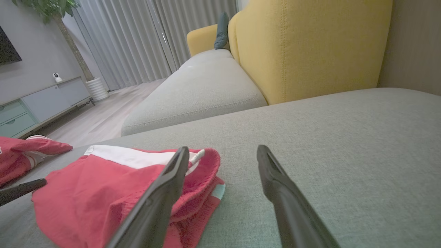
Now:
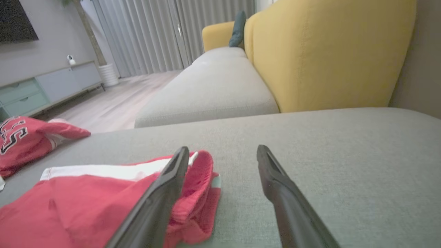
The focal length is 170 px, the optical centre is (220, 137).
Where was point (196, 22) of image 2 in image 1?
[180, 30]
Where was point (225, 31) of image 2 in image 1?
[210, 34]
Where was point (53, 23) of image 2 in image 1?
[36, 43]
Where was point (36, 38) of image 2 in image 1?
[19, 59]
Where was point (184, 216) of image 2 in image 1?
hidden
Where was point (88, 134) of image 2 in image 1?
[70, 148]
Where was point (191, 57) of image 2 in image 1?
[178, 63]
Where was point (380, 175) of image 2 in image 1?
[376, 155]
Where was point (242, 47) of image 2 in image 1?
[228, 48]
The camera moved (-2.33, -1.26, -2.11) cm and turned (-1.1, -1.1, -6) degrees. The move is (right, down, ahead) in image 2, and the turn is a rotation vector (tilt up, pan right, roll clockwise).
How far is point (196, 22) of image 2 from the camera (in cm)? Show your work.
Match in image 1: (180, 30)
Lens distortion: small
Without the rotation = (180, 30) rotated by (1.1, 1.1, 6) degrees = (195, 22)
Disparity in x = 195 - 196 = -1 px, too small to triangulate
Estimated depth: about 323.2 cm
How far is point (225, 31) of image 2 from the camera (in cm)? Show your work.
Match in image 1: (210, 34)
Lens distortion: small
Without the rotation = (210, 34) rotated by (1.1, 1.1, 6) degrees = (224, 29)
Disparity in y = 29 - 31 = -2 px, too small to triangulate
Estimated depth: about 242.0 cm
